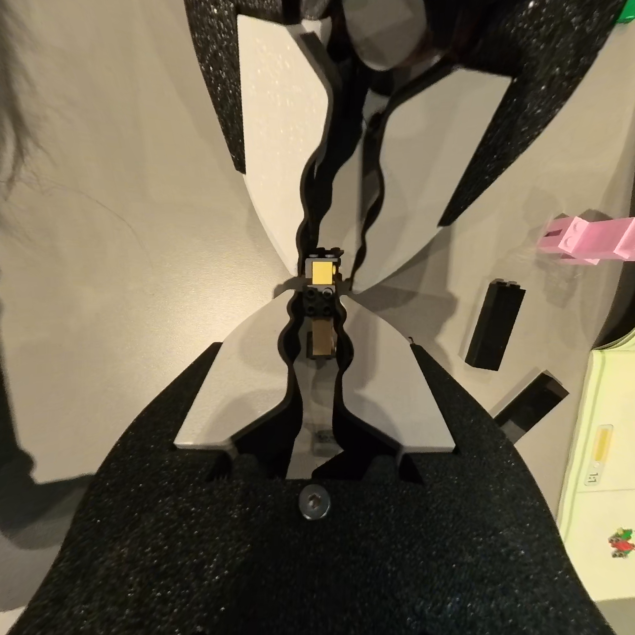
depth of the tan tile @ (321,338)
Answer in cm. Digits only. 13.8
The spot at (500,72) nearer to the lens than the spot at (22,338)? True or false? true
Could you estimate how far the spot at (217,257) is from the camera? Answer in cm. Digits only. 14.5
Checking: how far is the spot at (148,209) from the tan tile @ (321,338)? Answer in cm. Digits only. 11.2
Relative to the camera, is the spot at (173,387) farther off than the spot at (386,279)? True or false? false
